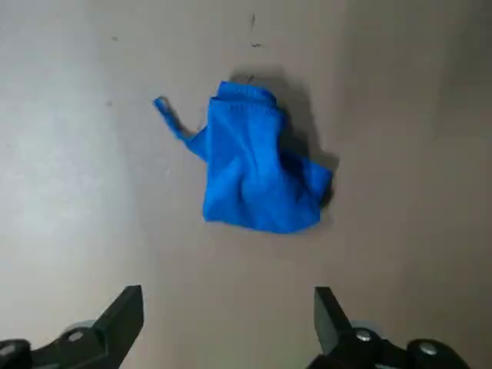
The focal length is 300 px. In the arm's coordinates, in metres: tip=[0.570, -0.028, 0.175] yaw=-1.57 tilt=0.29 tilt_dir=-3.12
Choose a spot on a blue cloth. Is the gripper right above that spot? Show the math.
Blue cloth: pixel (257, 173)
Spot straight below the gripper: (237, 186)
Gap right in the picture ≈ 0.019 m
Gap up in the picture ≈ 0.015 m
Picture right, in the arm's axes = (cos(yaw), sin(yaw)) = (cos(-1.57), sin(-1.57)) = (0.001, -1.000)
Picture up, in the arm's axes = (-sin(yaw), cos(yaw)) = (1.000, 0.001)
Move = gap right * picture right + gap up * picture up = 0.019 * (0.001, -1.000) + 0.015 * (1.000, 0.001) = (0.015, -0.019) m
Goal = tip + move = (0.570, -0.028) + (0.015, -0.019) = (0.585, -0.047) m
Length of the move = sqrt(0.015^2 + (-0.019)^2) = 0.024 m
Lined up (within 0.02 m)? 0.024 >= 0.02, so no
